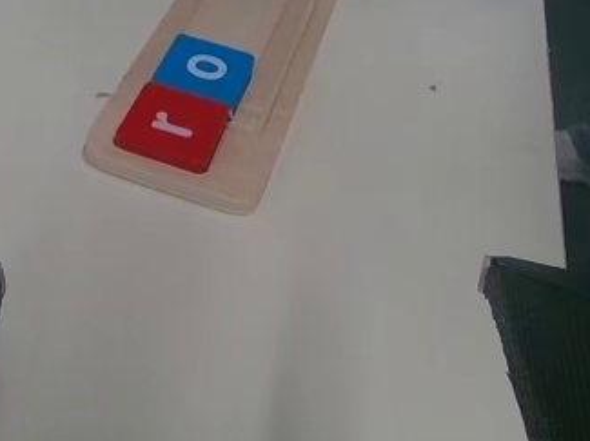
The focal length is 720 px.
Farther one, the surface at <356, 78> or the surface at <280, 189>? The surface at <356, 78>
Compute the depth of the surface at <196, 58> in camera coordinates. Around 9.6 inches
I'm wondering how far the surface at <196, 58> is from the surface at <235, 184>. Around 2.1 inches
